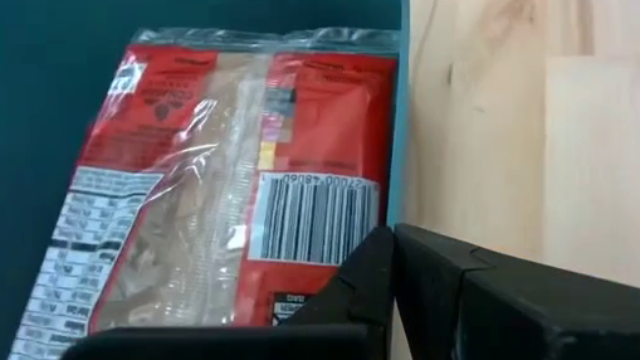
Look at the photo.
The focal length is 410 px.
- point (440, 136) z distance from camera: 191 mm
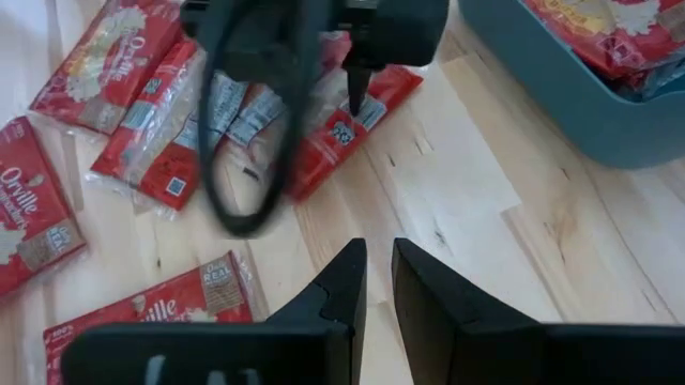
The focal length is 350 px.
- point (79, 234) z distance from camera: 291 mm
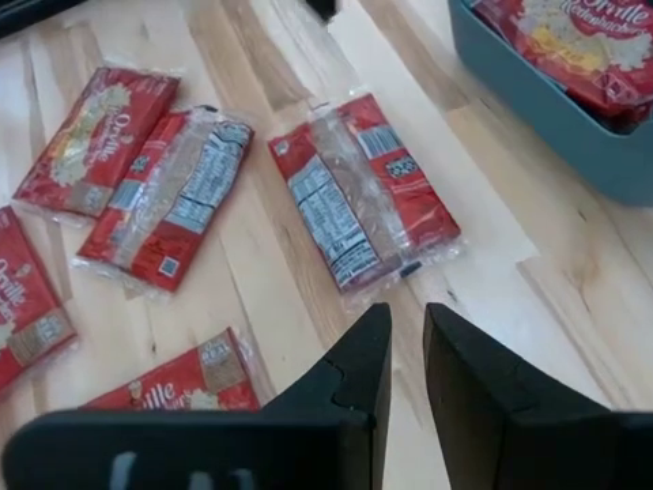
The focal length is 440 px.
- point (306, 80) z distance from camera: 447 mm
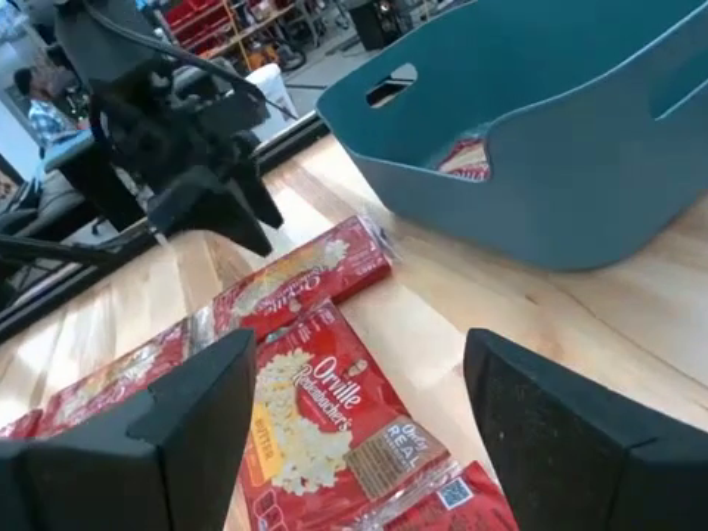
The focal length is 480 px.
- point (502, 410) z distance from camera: 90 mm
